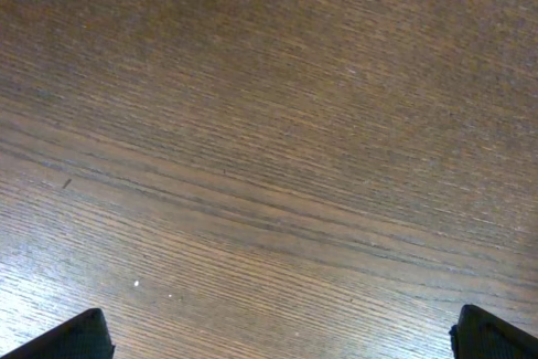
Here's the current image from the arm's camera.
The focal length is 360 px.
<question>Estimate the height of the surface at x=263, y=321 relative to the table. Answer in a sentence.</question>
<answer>Measured up from the table, the surface at x=263, y=321 is at 0.0 cm.</answer>
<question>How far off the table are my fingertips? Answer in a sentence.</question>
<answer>The fingertips are 8.1 cm off the table.</answer>
